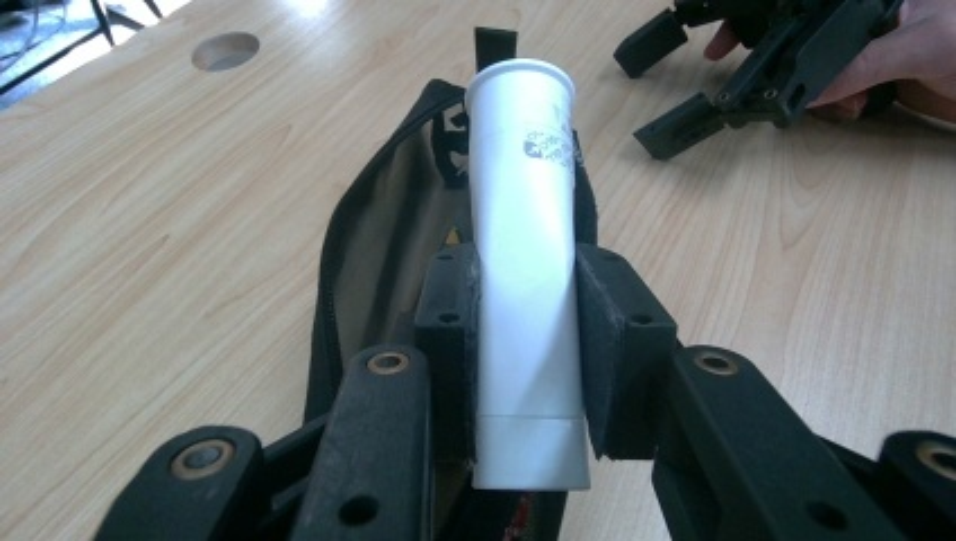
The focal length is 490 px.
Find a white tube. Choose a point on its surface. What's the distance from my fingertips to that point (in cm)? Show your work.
Where the fingertips would meet: pixel (522, 299), depth: about 11.2 cm
White tube: pixel (519, 98), depth: about 11.8 cm
Ahead = object depth - fingertip depth = 11.8 - 11.2 = 0.6 cm
Right of the fingertips: about 0.0 cm
Down from the fingertips: about -4.8 cm
Total distance = sqrt(ahead^2 + right^2 + down^2) = sqrt(0.6^2 + 0.0^2 + (-4.8)^2) = 4.8 cm
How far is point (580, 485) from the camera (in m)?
0.086
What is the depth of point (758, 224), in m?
0.246
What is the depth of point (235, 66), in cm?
35.0
